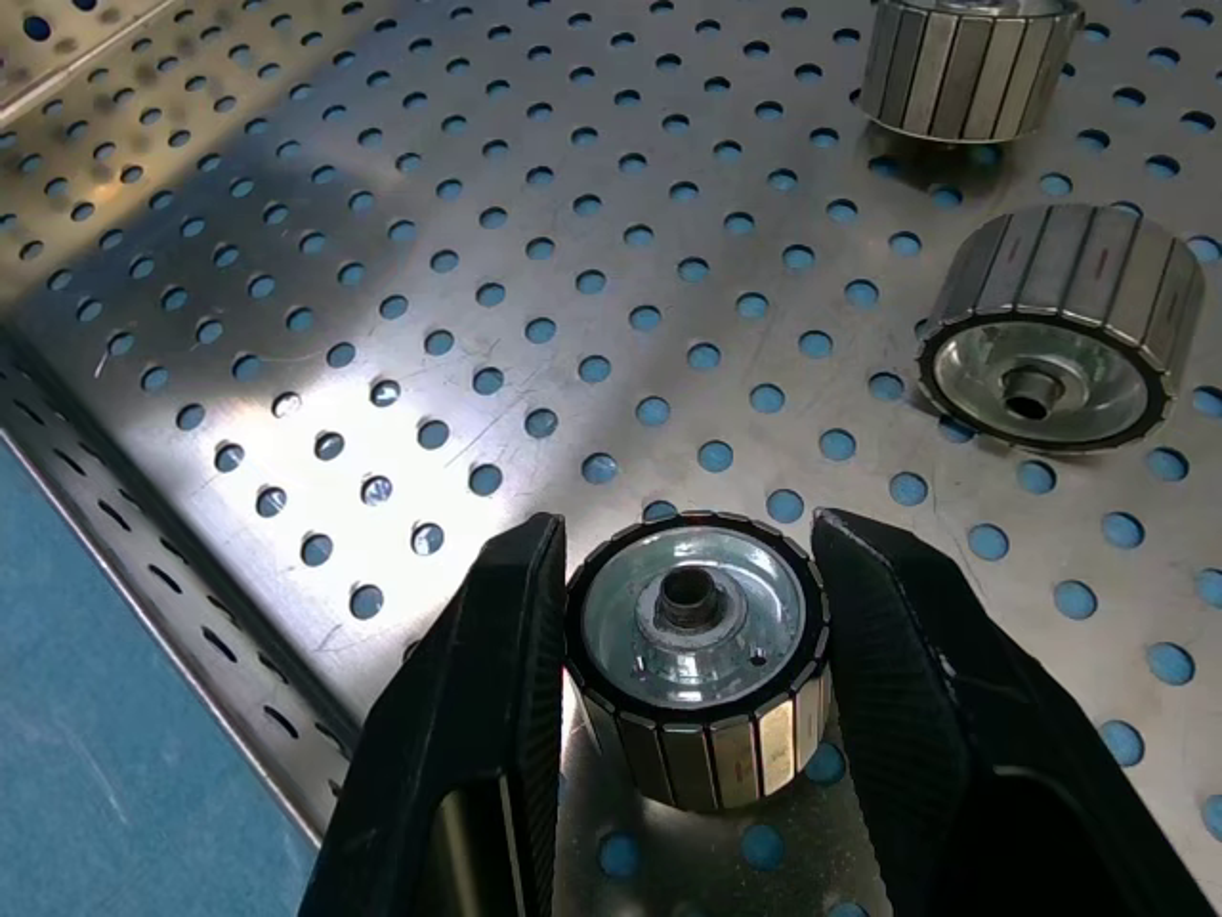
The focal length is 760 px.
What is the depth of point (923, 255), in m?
0.17
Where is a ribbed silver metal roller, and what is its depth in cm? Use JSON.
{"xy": [1058, 335], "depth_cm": 12.8}
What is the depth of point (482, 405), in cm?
16.3
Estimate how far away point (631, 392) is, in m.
0.16
